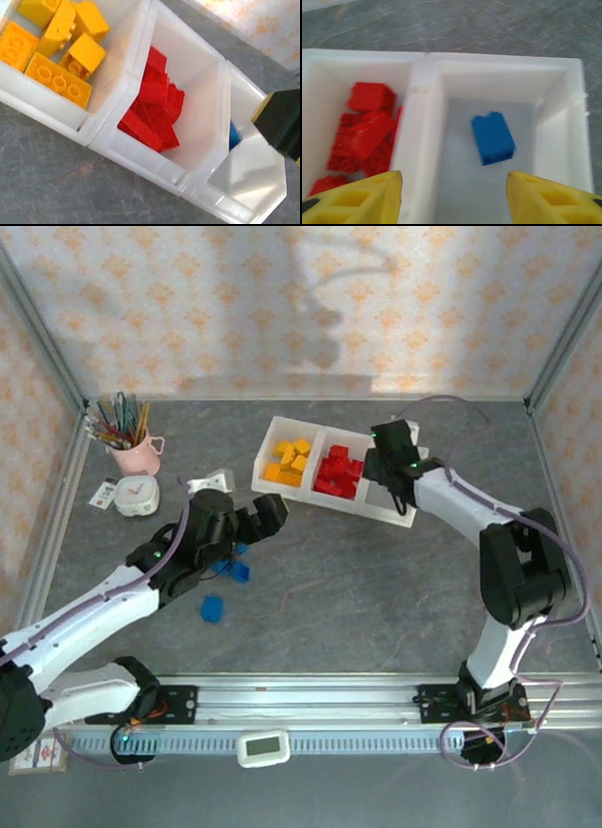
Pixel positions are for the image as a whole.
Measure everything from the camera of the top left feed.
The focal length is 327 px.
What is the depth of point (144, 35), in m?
0.323
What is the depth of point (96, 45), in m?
0.339
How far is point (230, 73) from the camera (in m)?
0.408
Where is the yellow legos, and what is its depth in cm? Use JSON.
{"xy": [52, 42], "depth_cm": 31.3}
